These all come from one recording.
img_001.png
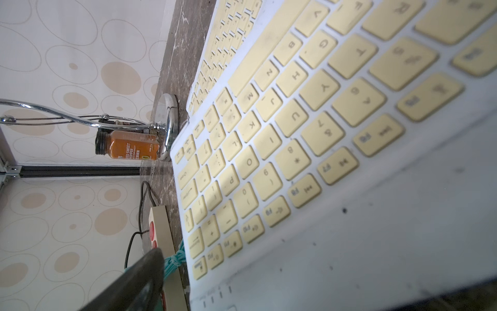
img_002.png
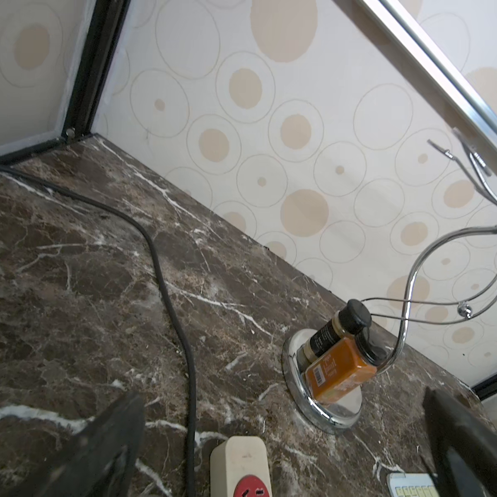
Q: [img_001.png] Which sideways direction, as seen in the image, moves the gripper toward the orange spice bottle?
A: left
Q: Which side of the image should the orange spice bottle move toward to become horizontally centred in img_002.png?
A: left
